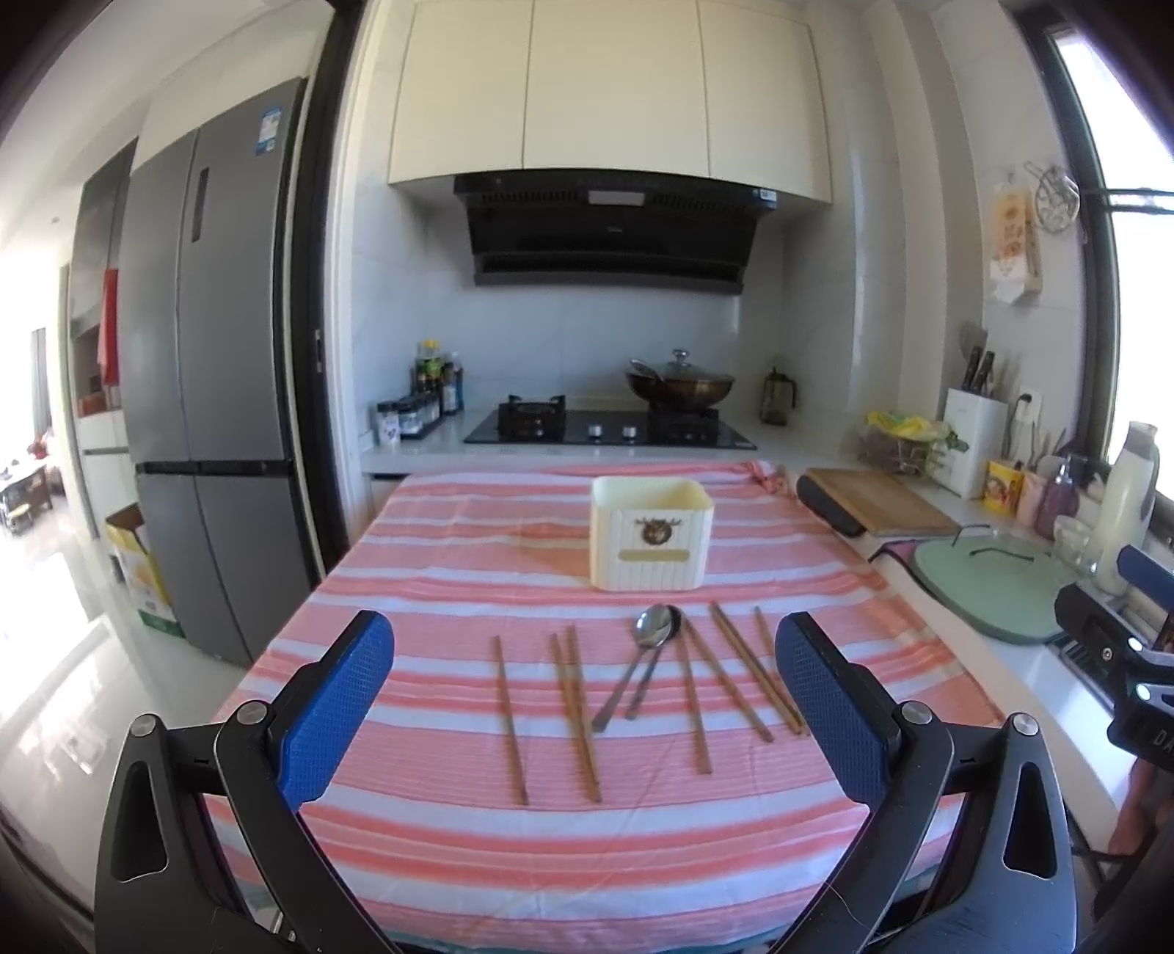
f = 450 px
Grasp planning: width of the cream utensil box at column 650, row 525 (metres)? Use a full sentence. Side to side, the width of the cream utensil box at column 650, row 525 is about 0.161 metres.
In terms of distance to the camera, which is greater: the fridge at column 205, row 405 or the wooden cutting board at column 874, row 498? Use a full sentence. Depth comparison of the fridge at column 205, row 405 and the wooden cutting board at column 874, row 498: the farther is the fridge.
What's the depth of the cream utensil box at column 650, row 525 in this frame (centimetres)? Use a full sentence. In camera coordinates, the cream utensil box at column 650, row 525 has a depth of 57.8 centimetres.
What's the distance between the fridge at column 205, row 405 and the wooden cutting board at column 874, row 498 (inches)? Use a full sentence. The real-world distance between the fridge at column 205, row 405 and the wooden cutting board at column 874, row 498 is approximately 64.0 inches.
